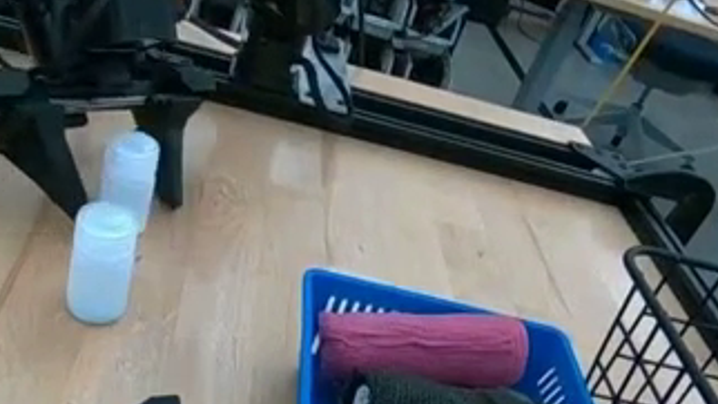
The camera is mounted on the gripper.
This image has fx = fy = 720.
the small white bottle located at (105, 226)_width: 0.03m.
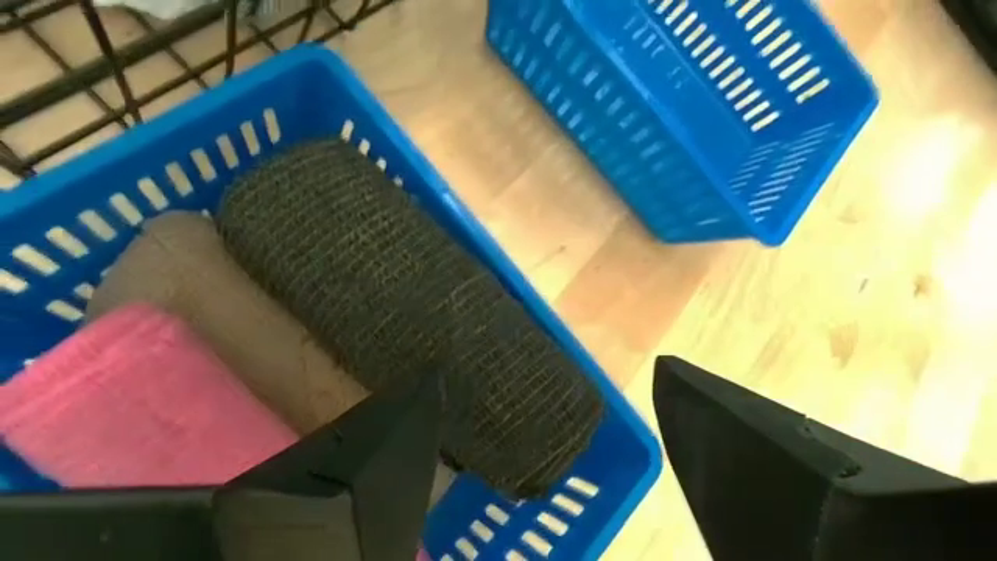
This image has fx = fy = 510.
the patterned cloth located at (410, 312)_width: 0.04m.
